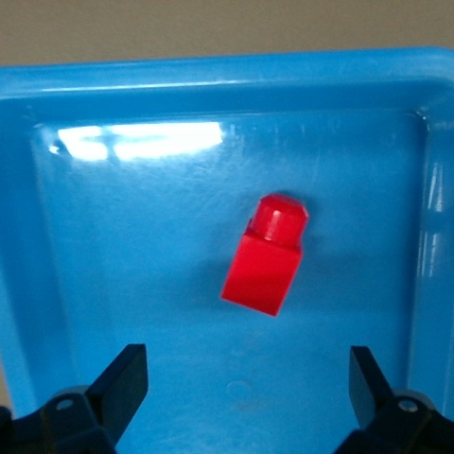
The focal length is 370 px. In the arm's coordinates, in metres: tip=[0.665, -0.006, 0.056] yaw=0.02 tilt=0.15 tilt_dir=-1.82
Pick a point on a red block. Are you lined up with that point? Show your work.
Red block: pixel (266, 260)
Spot straight below the gripper: (257, 310)
Offset right in the picture ≈ 0.008 m
Offset up in the picture ≈ 0.043 m
Picture right, in the arm's axes = (cos(yaw), sin(yaw)) = (cos(0.02), sin(0.02)) = (1.000, 0.020)
Picture up, in the arm's axes = (-sin(yaw), cos(yaw)) = (-0.020, 1.000)
Move = offset right × picture right + offset up × picture up = 0.008 × (1.000, 0.020) + 0.043 × (-0.020, 1.000) = (0.007, 0.043) m
Target = tip + move = (0.665, -0.006) + (0.007, 0.043) = (0.672, 0.037) m
Distance to move = √(0.007² + 0.043²) = 0.044 m
Lined up (within 0.02 m)? 0.044 ≥ 0.02, so no
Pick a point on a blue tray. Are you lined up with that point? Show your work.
Blue tray: pixel (119, 177)
Spot straight below the gripper: (257, 310)
Offset right in the picture ≈ -0.075 m
Offset up in the picture ≈ 0.083 m
Picture right, in the arm's axes = (cos(yaw), sin(yaw)) = (cos(0.02), sin(0.02)) = (1.000, 0.020)
Picture up, in the arm's axes = (-sin(yaw), cos(yaw)) = (-0.020, 1.000)
Move = offset right × picture right + offset up × picture up = -0.075 × (1.000, 0.020) + 0.083 × (-0.020, 1.000) = (-0.077, 0.082) m
Target = tip + move = (0.665, -0.006) + (-0.077, 0.082) = (0.588, 0.076) m
Distance to move = √((-0.077)² + 0.082²) = 0.112 m
Lined up (within 0.02 m)? 0.112 ≥ 0.02, so no
